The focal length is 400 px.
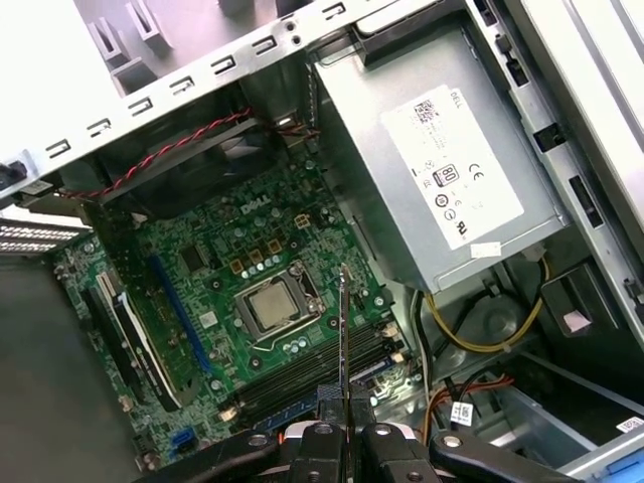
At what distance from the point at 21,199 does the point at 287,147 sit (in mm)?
181

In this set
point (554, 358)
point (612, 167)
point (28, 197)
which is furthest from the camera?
point (554, 358)

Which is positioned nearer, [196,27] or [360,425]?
[360,425]

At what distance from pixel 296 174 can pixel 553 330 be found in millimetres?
245

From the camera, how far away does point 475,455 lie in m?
0.10

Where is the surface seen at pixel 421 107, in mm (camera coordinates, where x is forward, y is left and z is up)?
(205, -52, 71)

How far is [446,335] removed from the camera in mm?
321

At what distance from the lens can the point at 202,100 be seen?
0.653 ft

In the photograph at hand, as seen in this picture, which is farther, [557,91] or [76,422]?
[76,422]

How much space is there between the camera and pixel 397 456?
9.6 centimetres

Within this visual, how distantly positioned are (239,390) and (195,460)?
25.2cm

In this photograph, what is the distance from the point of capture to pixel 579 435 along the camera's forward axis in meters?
0.22

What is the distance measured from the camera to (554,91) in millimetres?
190

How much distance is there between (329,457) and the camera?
9.6 cm

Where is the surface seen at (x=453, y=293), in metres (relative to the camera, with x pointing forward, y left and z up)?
(0.352, -0.118, -0.042)

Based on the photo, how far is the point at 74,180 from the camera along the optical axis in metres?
0.21

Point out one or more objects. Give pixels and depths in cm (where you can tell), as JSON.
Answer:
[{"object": "power supply", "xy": [373, 201]}, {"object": "white paper label", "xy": [454, 171], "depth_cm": 20.3}]

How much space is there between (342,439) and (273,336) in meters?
0.24
